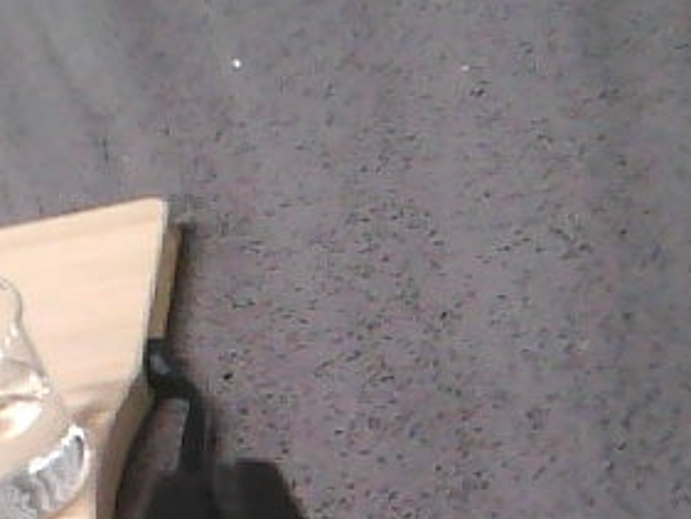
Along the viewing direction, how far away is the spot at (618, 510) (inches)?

12.6 inches.

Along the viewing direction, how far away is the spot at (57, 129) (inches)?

22.1 inches.

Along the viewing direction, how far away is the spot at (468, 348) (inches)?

15.0 inches.

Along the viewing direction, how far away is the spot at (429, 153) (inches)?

18.5 inches.

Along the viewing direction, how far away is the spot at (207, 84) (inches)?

22.0 inches.

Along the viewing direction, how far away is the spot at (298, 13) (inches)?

23.4 inches.

